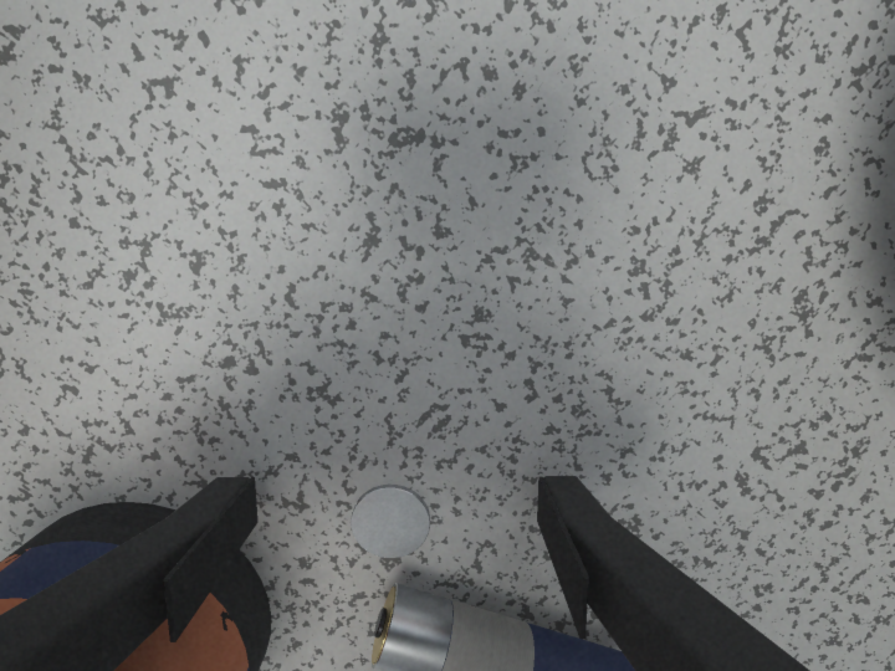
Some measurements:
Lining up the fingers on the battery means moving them 0.7 inches right and 1.3 inches down.
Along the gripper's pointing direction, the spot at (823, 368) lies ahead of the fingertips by 0.2 inches.
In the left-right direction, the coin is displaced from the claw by 0.1 inches left.
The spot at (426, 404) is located 0.9 inches from the end effector's fingertips.
